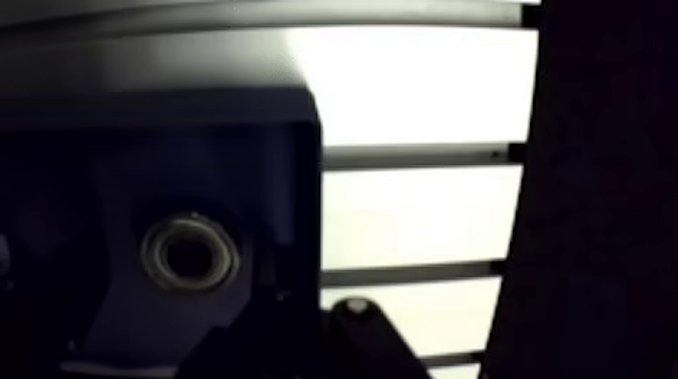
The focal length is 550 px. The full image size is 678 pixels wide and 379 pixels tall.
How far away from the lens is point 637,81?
1.20 metres

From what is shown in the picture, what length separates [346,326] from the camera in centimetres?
11.9

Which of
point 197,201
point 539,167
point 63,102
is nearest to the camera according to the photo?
point 63,102

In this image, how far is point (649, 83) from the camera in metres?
1.21

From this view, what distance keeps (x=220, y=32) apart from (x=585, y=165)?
4.247 feet

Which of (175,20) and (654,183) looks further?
(654,183)

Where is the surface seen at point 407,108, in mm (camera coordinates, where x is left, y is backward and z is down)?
(-23, -181, -27)

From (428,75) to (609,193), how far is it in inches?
52.85

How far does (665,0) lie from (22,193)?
1392 millimetres

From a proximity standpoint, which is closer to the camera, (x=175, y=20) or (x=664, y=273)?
(x=175, y=20)

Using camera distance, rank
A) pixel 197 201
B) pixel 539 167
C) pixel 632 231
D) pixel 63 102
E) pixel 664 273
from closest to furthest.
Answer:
pixel 63 102, pixel 197 201, pixel 539 167, pixel 632 231, pixel 664 273

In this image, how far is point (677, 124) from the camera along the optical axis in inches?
49.85

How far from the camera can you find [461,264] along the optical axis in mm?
219

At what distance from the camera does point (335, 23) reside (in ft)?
0.55

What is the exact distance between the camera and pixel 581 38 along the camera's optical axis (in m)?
1.13

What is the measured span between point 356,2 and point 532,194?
1225 millimetres

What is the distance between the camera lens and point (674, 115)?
4.110 ft

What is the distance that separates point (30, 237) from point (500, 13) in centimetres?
18.7

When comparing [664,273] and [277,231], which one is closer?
[277,231]

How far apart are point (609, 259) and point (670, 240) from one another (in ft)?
0.76

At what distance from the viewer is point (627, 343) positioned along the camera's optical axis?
1.60 metres

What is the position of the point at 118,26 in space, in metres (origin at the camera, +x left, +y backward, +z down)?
(0.070, -0.161, -0.053)

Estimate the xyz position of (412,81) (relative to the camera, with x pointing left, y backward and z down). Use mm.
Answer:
(-24, -177, -35)
